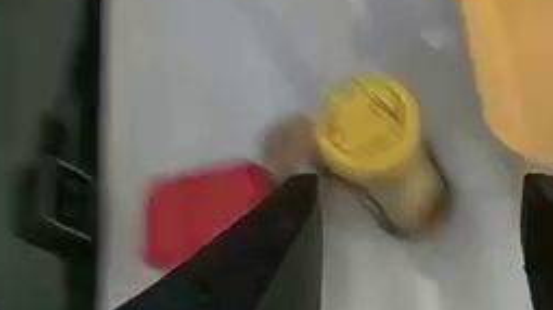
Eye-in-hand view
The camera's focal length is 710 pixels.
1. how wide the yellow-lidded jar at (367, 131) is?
Roughly 4.1 cm.
